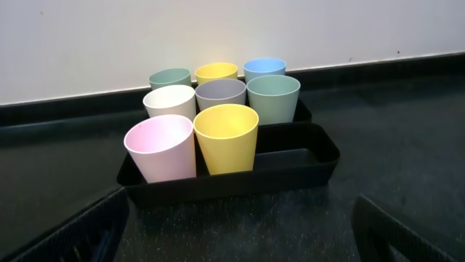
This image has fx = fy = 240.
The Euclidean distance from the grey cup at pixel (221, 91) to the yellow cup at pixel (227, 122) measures nine centimetres.
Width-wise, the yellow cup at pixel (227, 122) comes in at six centimetres.
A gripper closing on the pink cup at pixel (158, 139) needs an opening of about six centimetres.
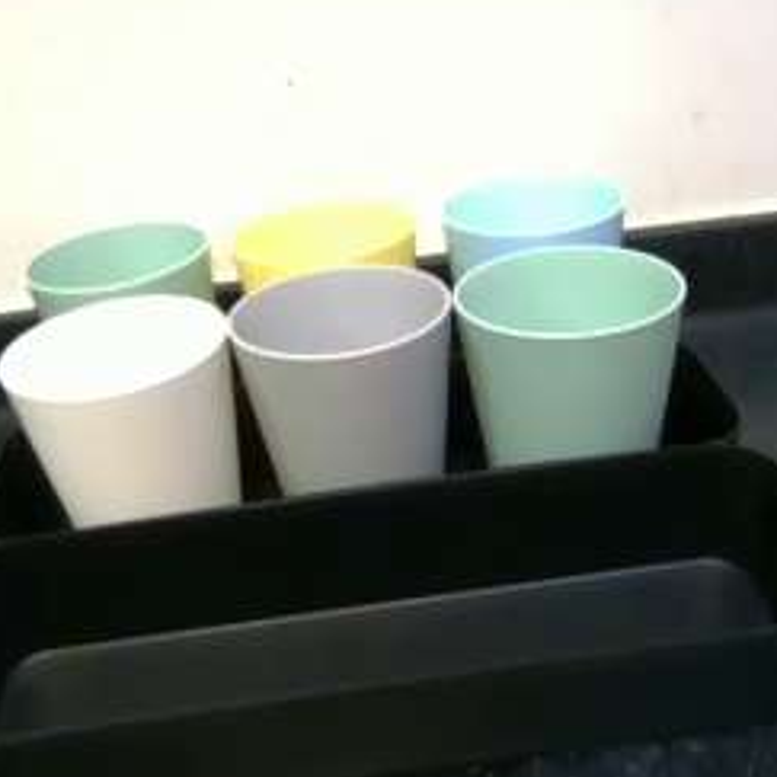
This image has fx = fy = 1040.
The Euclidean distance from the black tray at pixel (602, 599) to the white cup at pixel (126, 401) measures sixteen centimetres.
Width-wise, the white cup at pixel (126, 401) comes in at six centimetres.
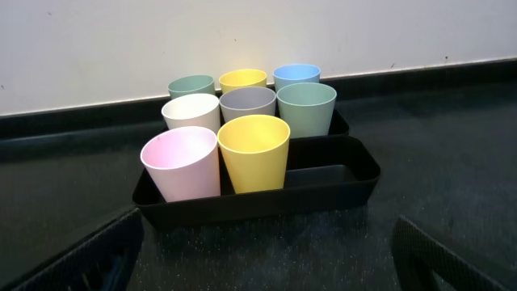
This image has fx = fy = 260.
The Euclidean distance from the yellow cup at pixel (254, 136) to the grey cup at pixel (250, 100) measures nine centimetres.
